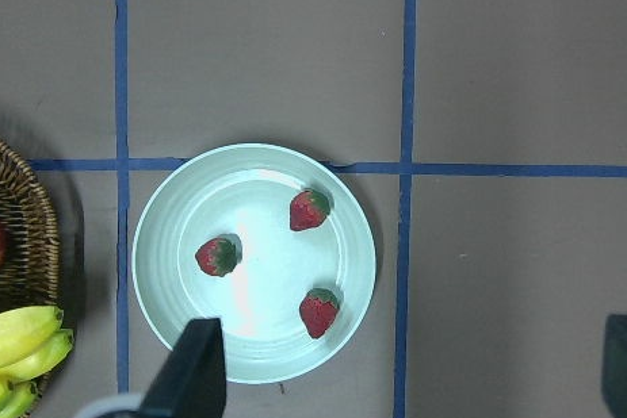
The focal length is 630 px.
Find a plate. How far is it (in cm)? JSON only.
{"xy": [237, 188], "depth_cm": 52.8}
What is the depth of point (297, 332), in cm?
53.6
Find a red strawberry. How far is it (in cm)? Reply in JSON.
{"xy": [318, 307], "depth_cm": 50.9}
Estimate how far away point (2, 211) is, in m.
0.52
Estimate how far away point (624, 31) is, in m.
0.53
